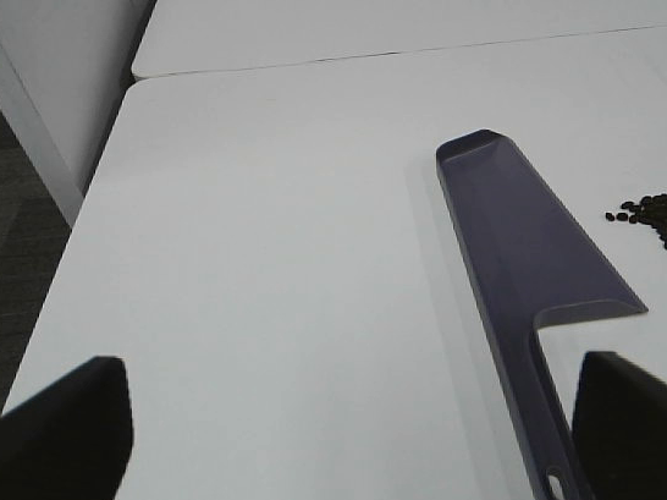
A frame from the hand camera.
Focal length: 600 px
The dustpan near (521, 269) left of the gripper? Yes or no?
No.
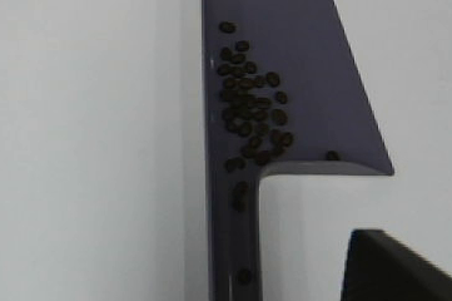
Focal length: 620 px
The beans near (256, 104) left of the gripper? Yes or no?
No.
